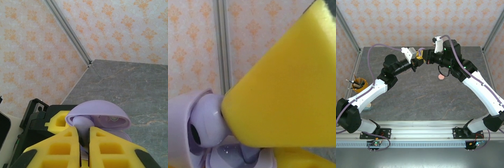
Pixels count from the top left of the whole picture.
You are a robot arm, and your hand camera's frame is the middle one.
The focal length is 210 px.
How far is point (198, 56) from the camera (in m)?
0.72
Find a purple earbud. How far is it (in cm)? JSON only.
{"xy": [206, 123], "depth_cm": 5.6}
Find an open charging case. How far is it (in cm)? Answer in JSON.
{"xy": [174, 132], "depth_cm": 5.3}
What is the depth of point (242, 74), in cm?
82.0
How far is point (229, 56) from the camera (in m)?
0.81
